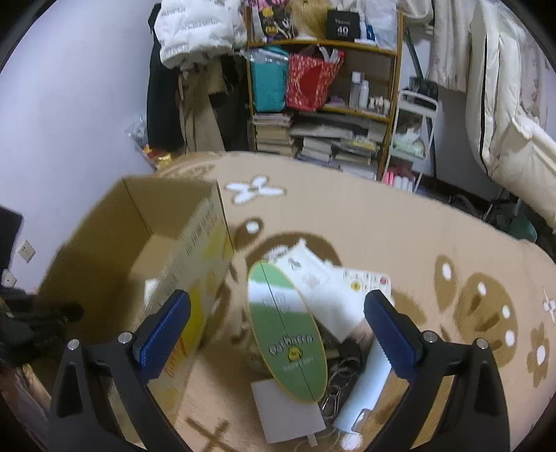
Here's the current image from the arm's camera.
Query: The spot at (243,240) is how far from the camera (mm)?
Result: 285 mm
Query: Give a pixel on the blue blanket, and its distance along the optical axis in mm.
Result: I can't see the blue blanket here.
Query: Where in the image can you see the green oval board?
Result: (287,330)
Query: Please report the distance between the lens and the spot at (144,123). Use mm.
Result: 875 mm
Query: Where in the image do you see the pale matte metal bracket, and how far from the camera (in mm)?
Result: This photo doesn't show any pale matte metal bracket.
